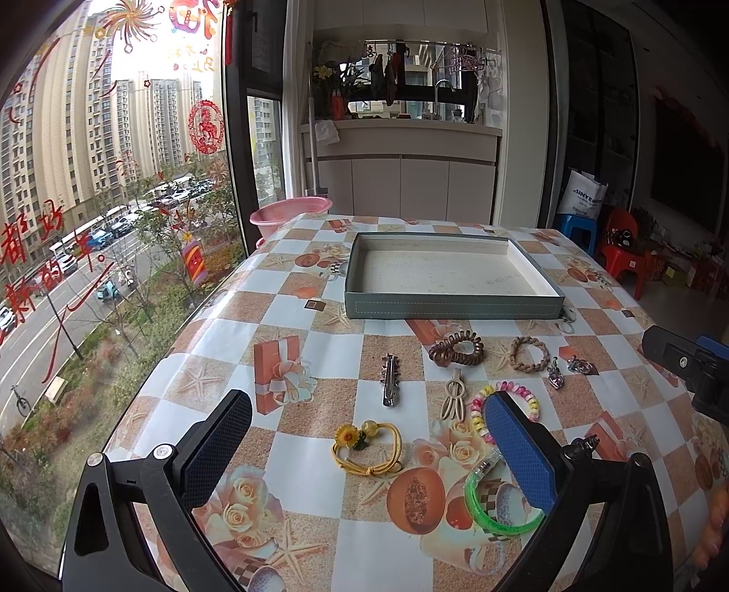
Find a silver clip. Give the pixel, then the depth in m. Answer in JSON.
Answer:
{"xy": [389, 379], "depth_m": 0.252}

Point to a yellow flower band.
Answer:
[367,448]

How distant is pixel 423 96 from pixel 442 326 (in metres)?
2.08

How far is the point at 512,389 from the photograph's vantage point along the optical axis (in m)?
0.23

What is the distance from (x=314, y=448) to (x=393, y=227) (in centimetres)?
52.7

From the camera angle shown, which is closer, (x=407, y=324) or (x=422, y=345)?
(x=422, y=345)

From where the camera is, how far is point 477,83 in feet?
4.51

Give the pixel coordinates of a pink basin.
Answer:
(291, 214)

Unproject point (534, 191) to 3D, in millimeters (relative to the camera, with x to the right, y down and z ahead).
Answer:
(975, -702, 1326)

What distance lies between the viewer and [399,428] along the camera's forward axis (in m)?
0.21

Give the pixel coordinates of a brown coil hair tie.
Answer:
(457,350)

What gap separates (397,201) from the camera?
1.62 m

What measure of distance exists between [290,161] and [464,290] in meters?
1.52

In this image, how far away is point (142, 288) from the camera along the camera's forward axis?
0.70 meters

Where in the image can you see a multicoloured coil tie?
(477, 410)

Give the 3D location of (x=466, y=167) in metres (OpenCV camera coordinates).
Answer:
(0.582, -0.846, 1.428)

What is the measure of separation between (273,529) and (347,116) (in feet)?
6.28

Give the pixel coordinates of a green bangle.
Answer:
[496,503]

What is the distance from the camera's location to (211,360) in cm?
26.5

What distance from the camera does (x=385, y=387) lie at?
0.803ft

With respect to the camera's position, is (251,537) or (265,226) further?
(265,226)

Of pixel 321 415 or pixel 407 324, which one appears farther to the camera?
pixel 407 324

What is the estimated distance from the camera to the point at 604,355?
0.26 meters
